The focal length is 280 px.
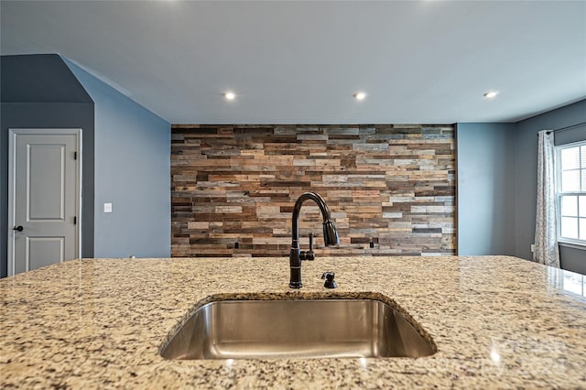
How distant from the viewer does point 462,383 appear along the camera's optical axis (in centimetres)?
46

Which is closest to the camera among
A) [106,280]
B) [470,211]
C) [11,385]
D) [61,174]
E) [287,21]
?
[11,385]

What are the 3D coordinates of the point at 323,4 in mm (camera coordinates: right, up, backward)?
(205, 1276, -1855)

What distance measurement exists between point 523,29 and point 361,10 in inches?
52.4

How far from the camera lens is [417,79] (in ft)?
9.89

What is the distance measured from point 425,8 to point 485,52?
99 centimetres

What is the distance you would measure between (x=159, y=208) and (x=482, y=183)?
18.0 feet

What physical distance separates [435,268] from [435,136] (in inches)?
173

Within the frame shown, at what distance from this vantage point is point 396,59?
261 centimetres

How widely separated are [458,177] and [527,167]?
1.04 meters

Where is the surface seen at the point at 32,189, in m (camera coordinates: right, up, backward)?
(-2.91, 0.07, -3.10)

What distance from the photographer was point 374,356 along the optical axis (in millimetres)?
863

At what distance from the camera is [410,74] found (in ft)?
9.53

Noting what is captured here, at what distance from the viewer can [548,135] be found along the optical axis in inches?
162

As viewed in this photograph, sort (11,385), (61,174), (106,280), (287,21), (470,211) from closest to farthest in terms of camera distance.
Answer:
(11,385)
(106,280)
(287,21)
(61,174)
(470,211)

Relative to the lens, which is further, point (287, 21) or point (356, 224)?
point (356, 224)

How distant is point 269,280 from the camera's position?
1.04 metres

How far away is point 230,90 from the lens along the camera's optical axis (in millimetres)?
3340

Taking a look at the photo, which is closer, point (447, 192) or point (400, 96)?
point (400, 96)

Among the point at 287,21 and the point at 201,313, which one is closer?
the point at 201,313

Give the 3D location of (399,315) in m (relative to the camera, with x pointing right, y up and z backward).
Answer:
(0.31, -0.35, -0.80)

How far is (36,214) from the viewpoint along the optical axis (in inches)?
122

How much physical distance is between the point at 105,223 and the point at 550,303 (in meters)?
3.73
